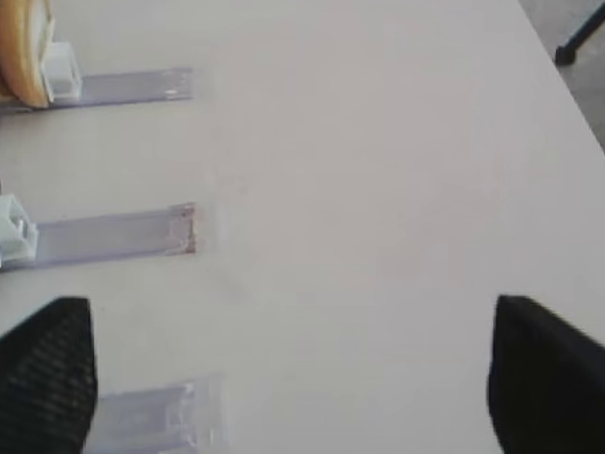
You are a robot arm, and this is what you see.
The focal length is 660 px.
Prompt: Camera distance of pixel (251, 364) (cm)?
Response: 37.3 centimetres

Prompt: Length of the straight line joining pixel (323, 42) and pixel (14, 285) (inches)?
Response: 12.2 inches

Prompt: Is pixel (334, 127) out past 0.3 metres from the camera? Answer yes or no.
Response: Yes

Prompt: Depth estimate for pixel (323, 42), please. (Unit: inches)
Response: 22.0 inches

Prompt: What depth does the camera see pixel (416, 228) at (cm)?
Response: 43.2 centimetres

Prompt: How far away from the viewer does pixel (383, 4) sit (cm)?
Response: 59.2 centimetres

